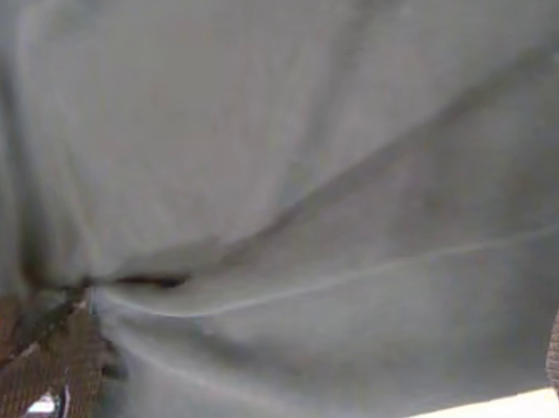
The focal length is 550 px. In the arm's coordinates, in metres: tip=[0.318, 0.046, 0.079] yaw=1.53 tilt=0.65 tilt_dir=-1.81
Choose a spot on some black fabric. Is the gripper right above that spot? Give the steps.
Black fabric: pixel (394, 89)
Going straight down, the gripper lands at: (502, 177)
Gap right in the picture ≈ -0.040 m
Gap up in the picture ≈ 0.021 m
Picture right, in the arm's axes = (cos(yaw), sin(yaw)) = (cos(1.53), sin(1.53)) = (0.041, 0.999)
Picture up, in the arm's axes = (-sin(yaw), cos(yaw)) = (-0.999, 0.041)
Move = gap right * picture right + gap up * picture up = -0.040 * (0.041, 0.999) + 0.021 * (-0.999, 0.041) = (-0.023, -0.039) m
Target = tip + move = (0.318, 0.046) + (-0.023, -0.039) = (0.295, 0.007) m
Length of the move = sqrt((-0.023)^2 + (-0.039)^2) = 0.045 m
Lined up (within 0.02 m)? 0.045 >= 0.02, so no
